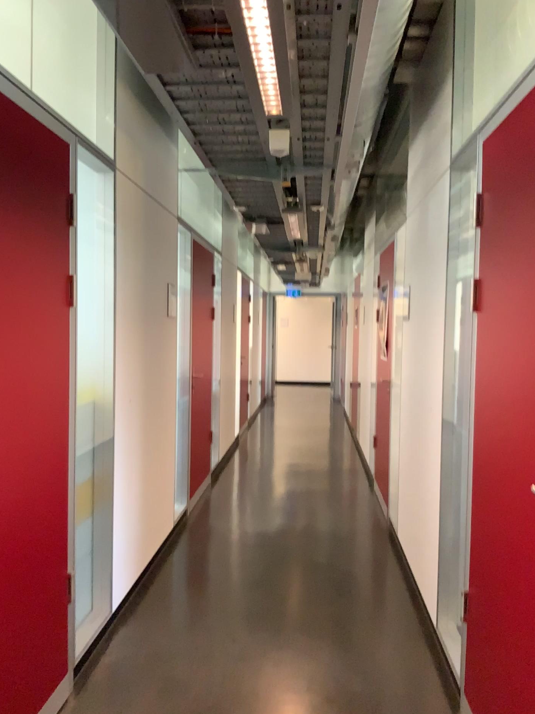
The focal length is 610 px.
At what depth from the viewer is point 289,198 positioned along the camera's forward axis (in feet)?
14.2

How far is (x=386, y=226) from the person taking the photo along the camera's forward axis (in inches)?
178

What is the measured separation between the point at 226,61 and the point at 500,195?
3.24 feet

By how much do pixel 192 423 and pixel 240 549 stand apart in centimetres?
104

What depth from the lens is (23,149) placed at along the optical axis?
6.54 feet

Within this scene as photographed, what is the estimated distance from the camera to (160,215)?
3.68m

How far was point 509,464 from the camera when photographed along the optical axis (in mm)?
1801

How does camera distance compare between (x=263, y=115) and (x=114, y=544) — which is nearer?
(x=263, y=115)

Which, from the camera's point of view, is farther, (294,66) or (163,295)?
(163,295)

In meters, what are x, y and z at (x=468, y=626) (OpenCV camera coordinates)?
(0.71, 0.94, 2.14)

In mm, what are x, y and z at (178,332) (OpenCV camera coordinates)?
(-631, -172, 4309)

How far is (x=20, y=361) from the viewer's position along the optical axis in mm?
2070

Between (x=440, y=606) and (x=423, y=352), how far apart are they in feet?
4.70

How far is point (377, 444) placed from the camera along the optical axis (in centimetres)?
477

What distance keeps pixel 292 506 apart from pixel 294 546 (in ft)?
2.36

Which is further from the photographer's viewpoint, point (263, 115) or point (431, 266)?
point (431, 266)

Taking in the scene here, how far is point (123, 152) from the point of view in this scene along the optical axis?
2659 millimetres

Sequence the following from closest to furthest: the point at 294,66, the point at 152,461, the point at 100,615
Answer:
the point at 294,66
the point at 100,615
the point at 152,461

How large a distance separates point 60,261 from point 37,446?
681mm

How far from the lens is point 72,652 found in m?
2.40

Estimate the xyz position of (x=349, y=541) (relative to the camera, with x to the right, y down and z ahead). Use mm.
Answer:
(578, 1304, 4338)

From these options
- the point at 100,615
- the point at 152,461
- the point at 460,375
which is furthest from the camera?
the point at 152,461

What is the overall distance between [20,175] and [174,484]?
274 cm
